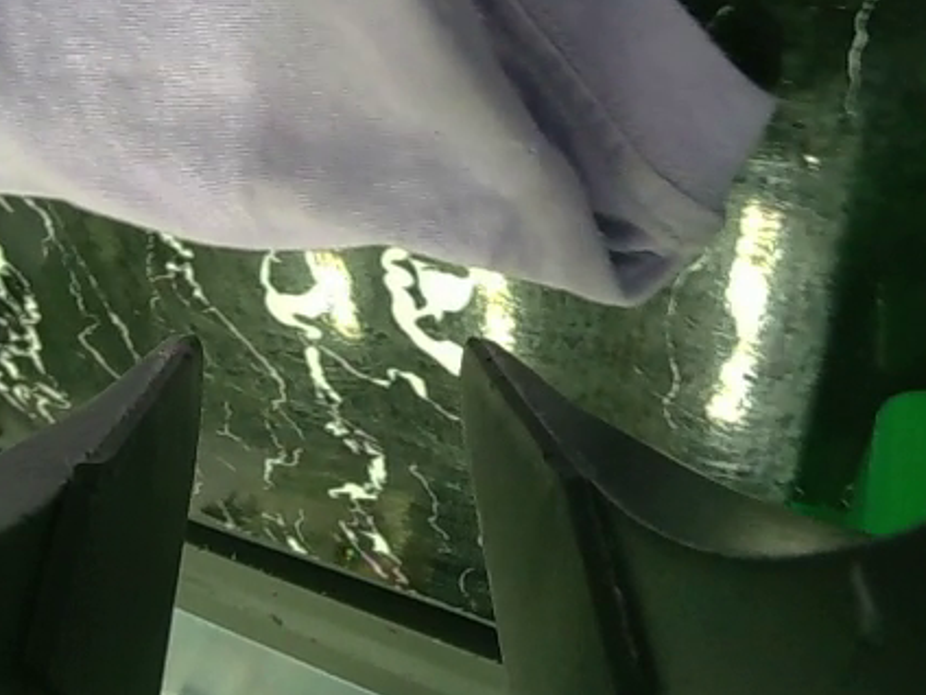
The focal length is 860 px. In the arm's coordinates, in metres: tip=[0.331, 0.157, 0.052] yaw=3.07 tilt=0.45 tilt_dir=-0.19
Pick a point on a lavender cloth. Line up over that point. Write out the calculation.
Lavender cloth: pixel (433, 7)
Where the gripper would land: (425, 190)
Error right in the picture ~ 0.006 m
Error up in the picture ~ 0.057 m
Picture right, in the arm's axes = (cos(yaw), sin(yaw)) = (cos(3.07), sin(3.07)) = (-0.997, 0.072)
Picture up, in the arm's axes = (-sin(yaw), cos(yaw)) = (-0.072, -0.997)
Move = error right * picture right + error up * picture up = 0.006 * (-0.997, 0.072) + 0.057 * (-0.072, -0.997) = (-0.010, -0.056) m
Target = tip + move = (0.331, 0.157) + (-0.010, -0.056) = (0.321, 0.101) m
Distance to move = sqrt((-0.010)**2 + (-0.056)**2) = 0.057 m
Lined up to begin with (within 0.02 m)? 0.057 >= 0.02, so no
